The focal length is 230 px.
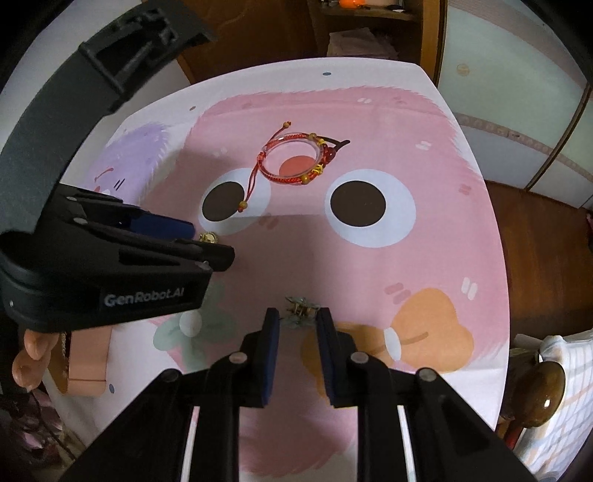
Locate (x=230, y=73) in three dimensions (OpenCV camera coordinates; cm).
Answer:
(-12.6, -34.2, 31.0)

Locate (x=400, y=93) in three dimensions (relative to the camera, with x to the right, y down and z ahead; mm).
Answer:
(129, -202, 208)

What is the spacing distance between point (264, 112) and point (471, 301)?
0.28 metres

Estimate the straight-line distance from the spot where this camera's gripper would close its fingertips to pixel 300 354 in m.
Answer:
0.03

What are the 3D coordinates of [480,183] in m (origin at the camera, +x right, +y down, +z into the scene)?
(0.164, -0.064, 0.147)

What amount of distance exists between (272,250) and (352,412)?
0.396 feet

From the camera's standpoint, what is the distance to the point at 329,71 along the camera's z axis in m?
0.25

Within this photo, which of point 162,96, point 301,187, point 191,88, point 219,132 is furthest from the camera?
point 162,96

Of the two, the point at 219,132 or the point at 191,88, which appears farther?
the point at 191,88

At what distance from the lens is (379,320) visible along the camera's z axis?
129 mm

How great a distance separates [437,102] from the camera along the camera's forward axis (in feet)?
0.64

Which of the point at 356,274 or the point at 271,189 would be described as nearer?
the point at 356,274

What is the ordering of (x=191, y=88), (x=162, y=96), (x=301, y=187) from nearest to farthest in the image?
(x=301, y=187), (x=191, y=88), (x=162, y=96)

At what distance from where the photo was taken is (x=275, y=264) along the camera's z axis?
0.510 ft

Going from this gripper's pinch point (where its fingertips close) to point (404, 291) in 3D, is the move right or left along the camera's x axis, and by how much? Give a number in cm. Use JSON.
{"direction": "right", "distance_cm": 6.7}

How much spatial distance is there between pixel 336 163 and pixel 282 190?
0.168 ft

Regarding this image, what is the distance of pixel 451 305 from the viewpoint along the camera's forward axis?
4.77 inches

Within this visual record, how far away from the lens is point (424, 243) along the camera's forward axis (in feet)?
0.46

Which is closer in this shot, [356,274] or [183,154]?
[356,274]

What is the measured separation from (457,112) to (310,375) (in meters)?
0.93

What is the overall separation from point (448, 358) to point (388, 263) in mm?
76

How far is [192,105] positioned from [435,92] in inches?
14.50

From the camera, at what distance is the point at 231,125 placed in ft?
0.76

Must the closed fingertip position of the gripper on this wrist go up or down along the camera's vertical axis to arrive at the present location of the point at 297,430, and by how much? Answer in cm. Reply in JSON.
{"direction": "down", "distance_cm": 7.3}

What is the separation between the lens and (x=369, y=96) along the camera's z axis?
21.1 cm

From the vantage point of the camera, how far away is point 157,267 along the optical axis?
66 mm

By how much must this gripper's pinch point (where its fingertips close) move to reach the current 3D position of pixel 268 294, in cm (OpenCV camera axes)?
(-2.0, -1.1, 1.9)
